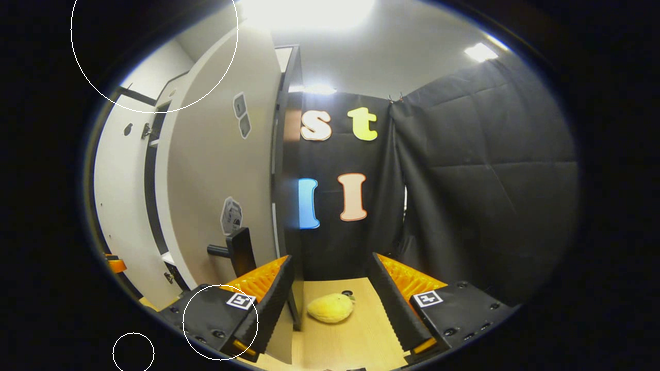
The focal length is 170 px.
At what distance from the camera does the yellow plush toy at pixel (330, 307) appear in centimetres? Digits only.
44.0
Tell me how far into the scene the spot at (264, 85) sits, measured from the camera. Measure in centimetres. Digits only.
21.9
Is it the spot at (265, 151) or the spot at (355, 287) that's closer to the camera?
spot at (265, 151)
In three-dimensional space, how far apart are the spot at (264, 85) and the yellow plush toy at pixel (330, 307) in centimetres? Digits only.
72.7
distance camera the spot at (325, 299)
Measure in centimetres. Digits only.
50.7
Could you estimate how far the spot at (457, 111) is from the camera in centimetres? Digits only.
52.3
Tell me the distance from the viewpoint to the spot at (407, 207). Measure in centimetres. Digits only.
94.4
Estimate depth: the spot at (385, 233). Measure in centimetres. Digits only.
96.2
